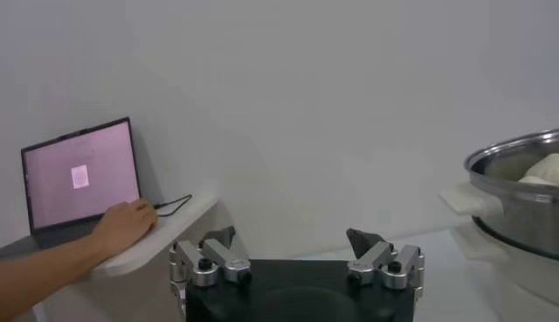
how much deeper in the frame is the spot at (76, 131) than the spot at (542, 254)
Round it.
50 cm

How far does the camera sit from the spot at (254, 133)? Round it.
70 cm

Camera-to-spot at (241, 101) range? Round it.
69 cm

Depth of the spot at (39, 228) from the viewer? Round it.
77 cm

Estimate the distance between the camera and the spot at (445, 269). Round it.
53 cm

distance from camera to the spot at (355, 26)? Round it.
62 cm

